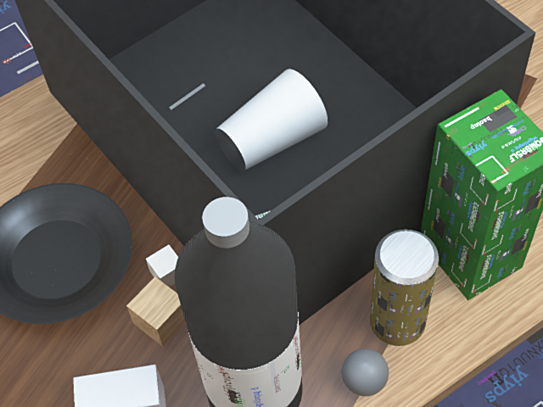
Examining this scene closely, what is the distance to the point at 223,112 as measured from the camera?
3.553 feet

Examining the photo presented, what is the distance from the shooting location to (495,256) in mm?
899

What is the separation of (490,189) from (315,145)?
0.965 ft

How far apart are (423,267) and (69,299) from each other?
356 mm

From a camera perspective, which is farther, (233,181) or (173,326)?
(233,181)

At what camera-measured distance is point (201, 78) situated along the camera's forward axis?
1110 millimetres

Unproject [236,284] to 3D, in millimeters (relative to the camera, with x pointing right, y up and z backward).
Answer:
(-24, -55, -678)

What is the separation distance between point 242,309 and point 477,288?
331 mm

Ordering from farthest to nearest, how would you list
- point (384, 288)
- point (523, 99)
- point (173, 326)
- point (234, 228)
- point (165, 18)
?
point (165, 18) → point (523, 99) → point (173, 326) → point (384, 288) → point (234, 228)

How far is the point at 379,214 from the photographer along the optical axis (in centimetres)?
89.1

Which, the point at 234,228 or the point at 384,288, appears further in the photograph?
the point at 384,288

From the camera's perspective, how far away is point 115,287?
3.137 feet

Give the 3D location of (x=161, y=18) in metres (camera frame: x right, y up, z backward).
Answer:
(-0.126, 0.213, -1.141)

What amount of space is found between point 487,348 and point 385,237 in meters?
0.17

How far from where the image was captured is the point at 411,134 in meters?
0.82

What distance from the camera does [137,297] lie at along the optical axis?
0.93 metres

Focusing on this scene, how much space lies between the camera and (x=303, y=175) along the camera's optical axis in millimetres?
1035
